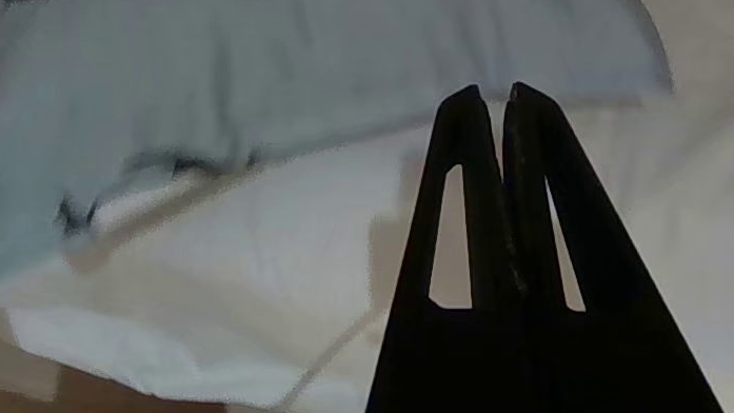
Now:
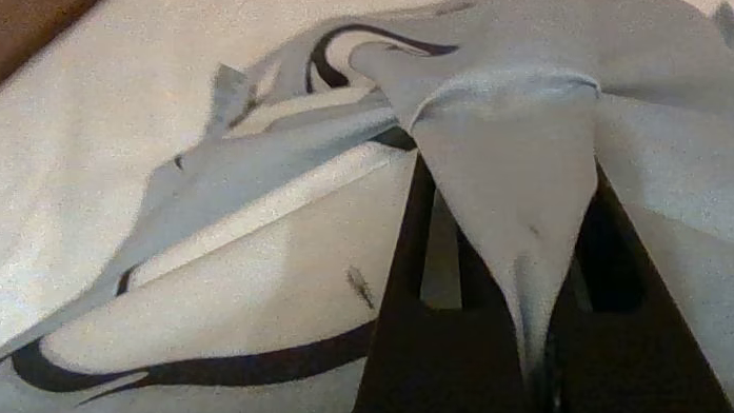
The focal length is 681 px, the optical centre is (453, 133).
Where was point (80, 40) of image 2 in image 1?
out of view
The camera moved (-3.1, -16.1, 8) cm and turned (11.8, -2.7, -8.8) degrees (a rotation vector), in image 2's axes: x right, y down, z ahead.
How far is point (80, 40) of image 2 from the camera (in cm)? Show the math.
Match in image 1: out of view, so can't triangulate
Depth ≈ 64.4 cm
